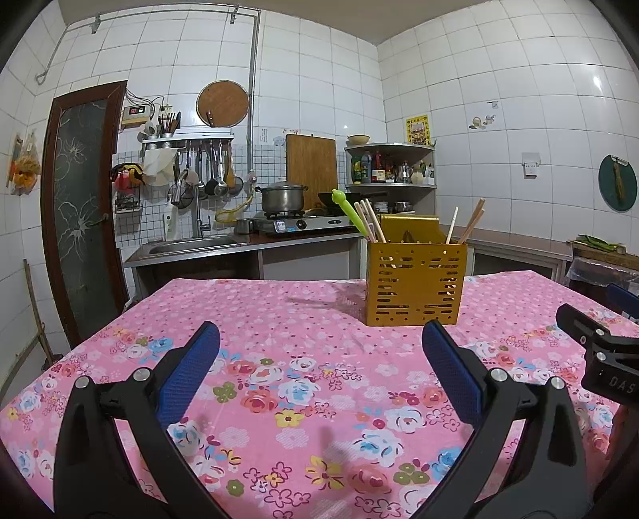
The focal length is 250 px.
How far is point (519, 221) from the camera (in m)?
1.26
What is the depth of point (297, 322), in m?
0.37
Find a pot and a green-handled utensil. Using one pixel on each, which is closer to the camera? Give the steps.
Pot: pixel (282, 197), depth ≈ 130.2 cm
Green-handled utensil: pixel (338, 197), depth ≈ 32.3 cm
Comparison: 32.3 < 130.2
Answer: green-handled utensil
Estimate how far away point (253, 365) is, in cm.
26.3
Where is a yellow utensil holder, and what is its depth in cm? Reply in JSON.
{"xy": [415, 282], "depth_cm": 34.1}
